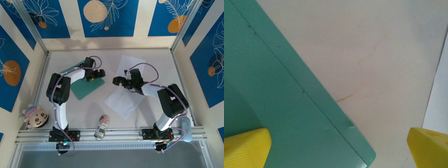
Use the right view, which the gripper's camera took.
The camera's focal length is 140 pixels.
Euclidean distance to the folder at pixel <276, 105> from fingertips: 47 mm
